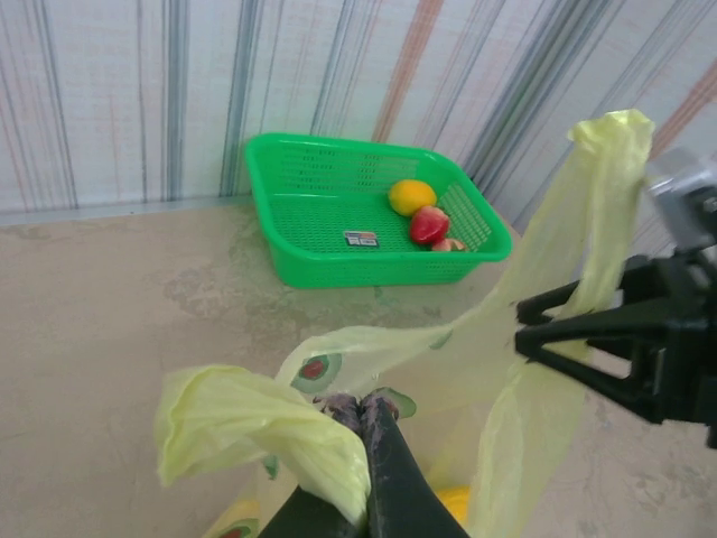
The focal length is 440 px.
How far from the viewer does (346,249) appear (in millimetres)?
668

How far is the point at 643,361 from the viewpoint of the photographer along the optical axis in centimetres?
21.8

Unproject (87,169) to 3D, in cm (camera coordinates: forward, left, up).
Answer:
(56.2, 34.6, 12.5)

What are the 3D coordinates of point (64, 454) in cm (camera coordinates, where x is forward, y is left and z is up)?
(37.5, 25.1, -16.3)

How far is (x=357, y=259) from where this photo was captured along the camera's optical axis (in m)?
0.53

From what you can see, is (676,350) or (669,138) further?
(669,138)

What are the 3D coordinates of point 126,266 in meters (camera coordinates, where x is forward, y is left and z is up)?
(0.530, 0.278, 0.000)

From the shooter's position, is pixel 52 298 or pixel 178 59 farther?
pixel 178 59

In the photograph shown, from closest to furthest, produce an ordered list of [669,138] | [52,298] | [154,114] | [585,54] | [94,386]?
[94,386] → [52,298] → [154,114] → [669,138] → [585,54]

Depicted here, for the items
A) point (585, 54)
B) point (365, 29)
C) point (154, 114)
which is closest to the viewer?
point (154, 114)

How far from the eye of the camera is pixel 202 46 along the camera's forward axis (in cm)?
52.4

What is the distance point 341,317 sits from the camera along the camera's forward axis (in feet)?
1.89

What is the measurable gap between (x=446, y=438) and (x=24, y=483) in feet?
1.31

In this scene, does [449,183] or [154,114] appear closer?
[154,114]

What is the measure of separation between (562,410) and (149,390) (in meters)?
0.38

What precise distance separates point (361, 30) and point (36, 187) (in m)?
0.48

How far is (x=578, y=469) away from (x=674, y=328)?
41.6cm

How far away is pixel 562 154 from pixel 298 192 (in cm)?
50.7

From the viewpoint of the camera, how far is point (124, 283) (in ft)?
1.68

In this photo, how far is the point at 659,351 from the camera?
20.6cm

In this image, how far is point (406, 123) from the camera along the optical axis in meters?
0.79

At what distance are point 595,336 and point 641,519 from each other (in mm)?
434

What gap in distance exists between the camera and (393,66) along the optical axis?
683 mm
